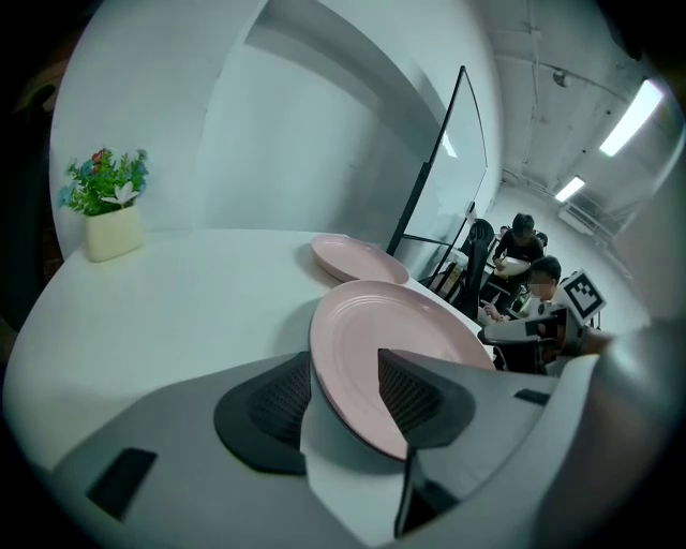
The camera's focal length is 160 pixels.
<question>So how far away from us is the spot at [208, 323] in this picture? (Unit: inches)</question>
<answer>around 5.8 inches</answer>
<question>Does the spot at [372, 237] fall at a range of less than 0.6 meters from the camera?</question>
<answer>no</answer>
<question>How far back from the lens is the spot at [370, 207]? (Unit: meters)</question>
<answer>around 0.912 meters</answer>
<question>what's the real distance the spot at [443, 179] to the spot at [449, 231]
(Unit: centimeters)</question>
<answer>around 65.2 centimeters</answer>
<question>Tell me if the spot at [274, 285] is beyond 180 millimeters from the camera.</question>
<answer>yes</answer>
